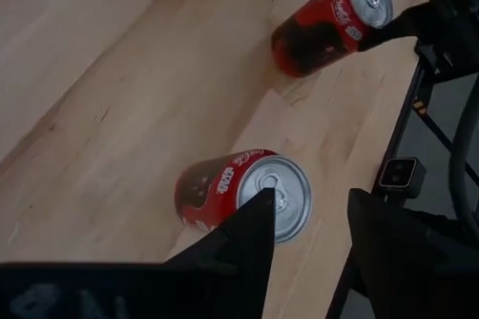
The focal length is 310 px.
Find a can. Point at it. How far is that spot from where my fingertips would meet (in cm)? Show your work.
Where the fingertips would meet: pixel (314, 204), depth: about 11.0 cm
Can: pixel (318, 36), depth: about 28.7 cm
Ahead = object depth - fingertip depth = 28.7 - 11.0 = 17.7 cm
Right of the fingertips: about 2.0 cm
Down from the fingertips: about -12.4 cm
Distance = sqrt(ahead^2 + right^2 + down^2) = sqrt(17.7^2 + 2.0^2 + (-12.4)^2) = 21.7 cm
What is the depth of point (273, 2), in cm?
36.1
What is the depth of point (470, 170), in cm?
215.9
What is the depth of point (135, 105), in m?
0.265
